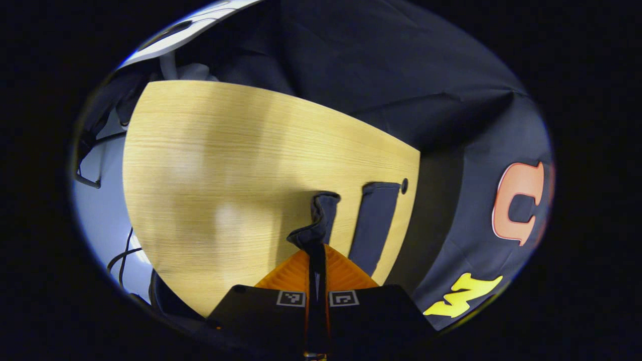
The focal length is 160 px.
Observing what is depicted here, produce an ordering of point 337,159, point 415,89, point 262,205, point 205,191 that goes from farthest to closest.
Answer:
1. point 415,89
2. point 337,159
3. point 262,205
4. point 205,191

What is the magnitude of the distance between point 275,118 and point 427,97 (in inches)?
19.95

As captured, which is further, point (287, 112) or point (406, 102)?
point (406, 102)

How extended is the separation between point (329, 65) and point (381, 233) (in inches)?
26.23

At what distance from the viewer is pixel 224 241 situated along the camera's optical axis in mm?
170

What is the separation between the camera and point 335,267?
0.335ft

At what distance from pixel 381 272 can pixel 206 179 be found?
0.681 metres

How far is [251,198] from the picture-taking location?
18.8 centimetres

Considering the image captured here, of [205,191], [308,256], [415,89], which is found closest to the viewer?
[308,256]

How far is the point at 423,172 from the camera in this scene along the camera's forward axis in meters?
0.499

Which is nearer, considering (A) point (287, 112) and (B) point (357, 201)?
(A) point (287, 112)

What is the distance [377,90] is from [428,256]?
71.0 centimetres

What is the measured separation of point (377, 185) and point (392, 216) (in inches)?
6.47

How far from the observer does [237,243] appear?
7.13 inches

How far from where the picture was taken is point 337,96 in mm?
588

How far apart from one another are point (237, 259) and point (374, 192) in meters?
0.301

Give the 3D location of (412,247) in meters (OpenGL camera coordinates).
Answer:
(0.364, -0.297, -0.512)

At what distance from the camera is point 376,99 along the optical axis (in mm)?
511

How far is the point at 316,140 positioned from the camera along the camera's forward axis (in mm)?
237

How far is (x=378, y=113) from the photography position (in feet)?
1.926

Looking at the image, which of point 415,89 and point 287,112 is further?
point 415,89

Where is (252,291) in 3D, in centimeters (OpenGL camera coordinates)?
(-3.7, -6.7, -6.1)

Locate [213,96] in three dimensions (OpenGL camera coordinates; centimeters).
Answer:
(-12.6, 11.4, -13.4)
